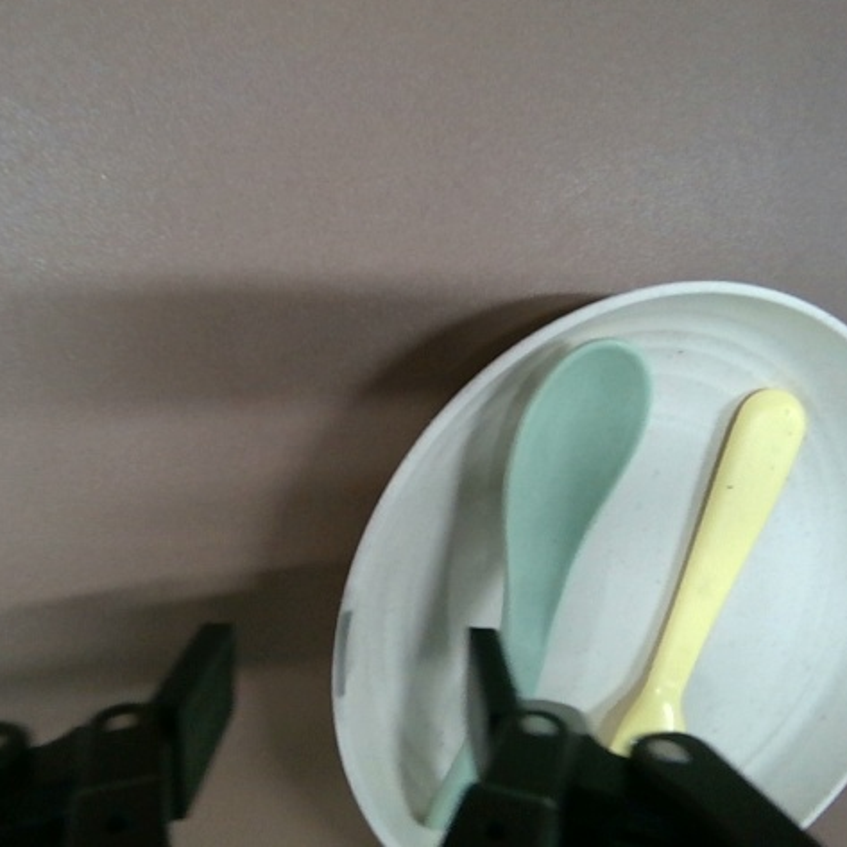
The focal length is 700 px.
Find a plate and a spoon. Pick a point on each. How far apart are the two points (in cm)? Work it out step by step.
Plate: pixel (803, 672), depth ≈ 24.4 cm
Spoon: pixel (584, 418), depth ≈ 19.0 cm
Offset across the image ≈ 12.9 cm
Depth offset = 24.4 − 19.0 = 5.4 cm
Distance = √(offset across the image² + depth offset²) = √(12.9² + 5.4²) = 14.0 cm
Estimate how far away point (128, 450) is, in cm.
17.1
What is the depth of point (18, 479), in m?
0.17
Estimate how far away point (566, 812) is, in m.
0.10
